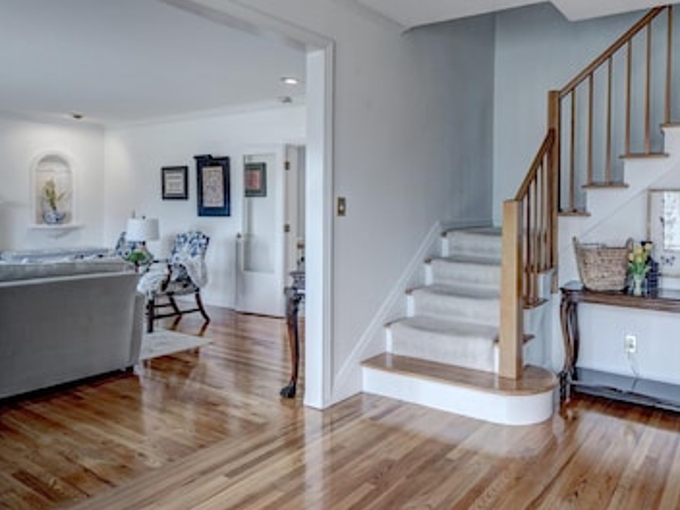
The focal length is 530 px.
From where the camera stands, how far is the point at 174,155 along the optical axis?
24.7 ft

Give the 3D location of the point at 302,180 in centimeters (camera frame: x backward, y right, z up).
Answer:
(-650, -40, 90)

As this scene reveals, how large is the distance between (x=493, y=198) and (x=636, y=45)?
6.03ft

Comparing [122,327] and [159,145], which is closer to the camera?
[122,327]

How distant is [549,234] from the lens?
3.49 metres

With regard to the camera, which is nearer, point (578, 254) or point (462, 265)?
point (578, 254)

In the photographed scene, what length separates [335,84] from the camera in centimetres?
321

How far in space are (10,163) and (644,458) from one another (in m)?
7.97

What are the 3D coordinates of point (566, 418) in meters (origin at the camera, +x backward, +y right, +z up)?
(-2.97, 1.32, -0.94)

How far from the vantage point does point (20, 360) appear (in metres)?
3.83

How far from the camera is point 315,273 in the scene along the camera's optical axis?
3.32 m

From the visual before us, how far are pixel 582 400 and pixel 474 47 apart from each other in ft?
10.0

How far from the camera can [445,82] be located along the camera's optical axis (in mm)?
4148

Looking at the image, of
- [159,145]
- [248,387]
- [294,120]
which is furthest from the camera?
[159,145]

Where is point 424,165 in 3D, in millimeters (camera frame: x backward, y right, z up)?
(-4018, 660, 696)

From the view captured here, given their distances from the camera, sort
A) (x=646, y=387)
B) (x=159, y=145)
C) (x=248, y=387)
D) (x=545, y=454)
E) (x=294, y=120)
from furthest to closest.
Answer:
(x=159, y=145)
(x=294, y=120)
(x=248, y=387)
(x=646, y=387)
(x=545, y=454)

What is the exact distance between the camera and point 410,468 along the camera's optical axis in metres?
2.56

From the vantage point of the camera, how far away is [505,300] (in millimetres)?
3114

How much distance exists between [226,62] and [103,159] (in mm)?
4574

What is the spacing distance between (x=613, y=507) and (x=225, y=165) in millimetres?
5761

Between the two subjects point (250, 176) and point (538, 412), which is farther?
point (250, 176)

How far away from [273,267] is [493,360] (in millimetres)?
3636

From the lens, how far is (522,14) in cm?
460
